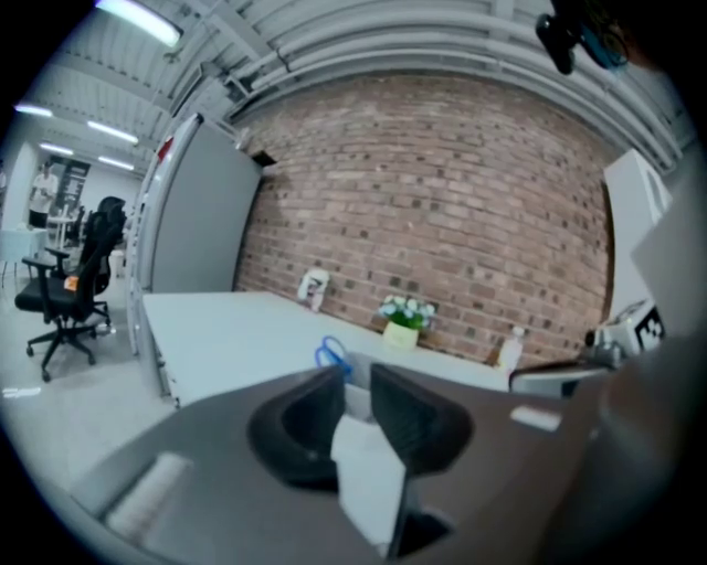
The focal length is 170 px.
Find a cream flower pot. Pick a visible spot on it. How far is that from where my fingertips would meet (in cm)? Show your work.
Where the fingertips would meet: at (366, 359), depth ≈ 11.0 cm
Cream flower pot: at (399, 336), depth ≈ 55.0 cm
Ahead = object depth - fingertip depth = 55.0 - 11.0 = 44.0 cm
Right of the fingertips ≈ 14.6 cm
Down from the fingertips ≈ 12.9 cm
Distance = sqrt(ahead^2 + right^2 + down^2) = sqrt(44.0^2 + 14.6^2 + 12.9^2) = 48.1 cm
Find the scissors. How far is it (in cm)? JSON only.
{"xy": [335, 355], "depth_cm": 24.0}
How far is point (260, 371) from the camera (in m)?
0.275
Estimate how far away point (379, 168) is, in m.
0.698
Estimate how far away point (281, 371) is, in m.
0.296
